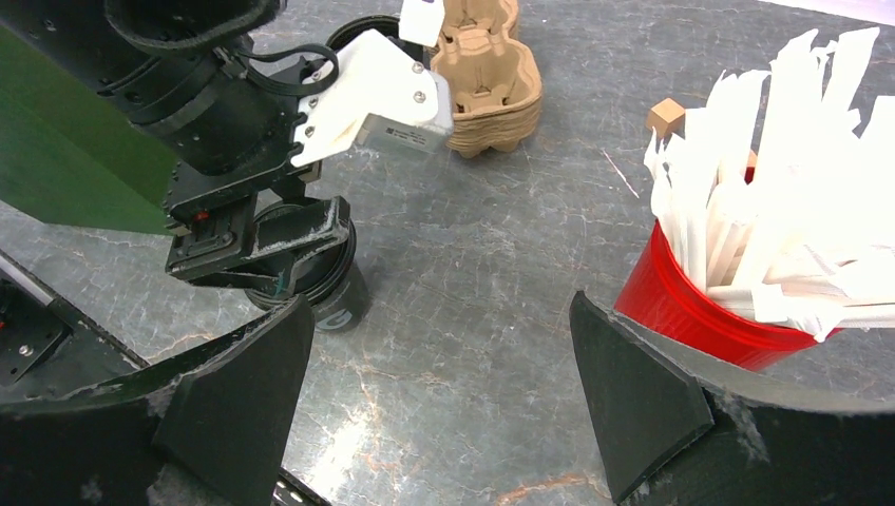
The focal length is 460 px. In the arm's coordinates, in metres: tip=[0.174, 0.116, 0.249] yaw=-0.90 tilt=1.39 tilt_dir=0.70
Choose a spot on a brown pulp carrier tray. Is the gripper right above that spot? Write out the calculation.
Brown pulp carrier tray: at (482, 60)
Going straight down, the gripper lands at: (485, 421)
Error right in the picture: about 0.015 m
Error up in the picture: about 0.331 m
Picture right, in the arm's axes = (cos(yaw), sin(yaw)) = (cos(-0.90), sin(-0.90)) = (0.622, -0.783)
Picture up, in the arm's axes = (-sin(yaw), cos(yaw)) = (0.783, 0.622)
Move = error right * picture right + error up * picture up = 0.015 * (0.622, -0.783) + 0.331 * (0.783, 0.622) = (0.269, 0.194) m
Goal = tip + move = (0.174, 0.116) + (0.269, 0.194) = (0.443, 0.310) m
Distance to move = sqrt(0.269^2 + 0.194^2) = 0.332 m
Lined up (within 0.02 m)? 0.332 >= 0.02, so no
